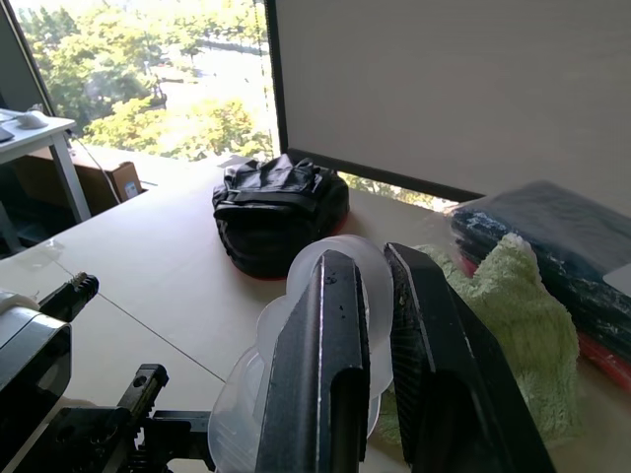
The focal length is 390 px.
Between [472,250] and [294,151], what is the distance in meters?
0.68

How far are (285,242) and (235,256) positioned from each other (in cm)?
6.8

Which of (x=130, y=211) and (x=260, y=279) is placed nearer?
(x=260, y=279)

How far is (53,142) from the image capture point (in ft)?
3.12

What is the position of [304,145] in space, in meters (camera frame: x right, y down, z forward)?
(-0.022, -0.227, 0.989)

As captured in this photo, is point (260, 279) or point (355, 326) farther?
point (260, 279)

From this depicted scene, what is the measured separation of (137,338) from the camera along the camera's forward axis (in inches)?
16.37

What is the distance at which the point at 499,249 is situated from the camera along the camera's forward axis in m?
0.34

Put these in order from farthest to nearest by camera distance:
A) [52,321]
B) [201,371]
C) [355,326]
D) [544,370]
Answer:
[201,371], [544,370], [52,321], [355,326]

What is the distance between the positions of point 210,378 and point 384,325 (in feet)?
1.04

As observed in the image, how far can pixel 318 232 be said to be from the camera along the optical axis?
0.52 metres

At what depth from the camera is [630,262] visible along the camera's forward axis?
346 mm

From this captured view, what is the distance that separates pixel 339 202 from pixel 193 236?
225mm

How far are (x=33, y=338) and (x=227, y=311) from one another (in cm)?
32.5

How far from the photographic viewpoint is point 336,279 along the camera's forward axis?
0.08 meters

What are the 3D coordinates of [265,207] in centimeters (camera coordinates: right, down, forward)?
(-5.8, -3.3, 47.8)

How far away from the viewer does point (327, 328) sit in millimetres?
65

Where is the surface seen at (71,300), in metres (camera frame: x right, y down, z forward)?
(-0.124, 0.034, 0.196)

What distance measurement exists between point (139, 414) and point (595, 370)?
36.1 cm

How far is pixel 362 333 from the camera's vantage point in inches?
2.56

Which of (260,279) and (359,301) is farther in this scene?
(260,279)

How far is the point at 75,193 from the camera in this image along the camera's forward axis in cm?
103.9

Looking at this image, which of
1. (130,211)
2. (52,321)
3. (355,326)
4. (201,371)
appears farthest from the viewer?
(130,211)
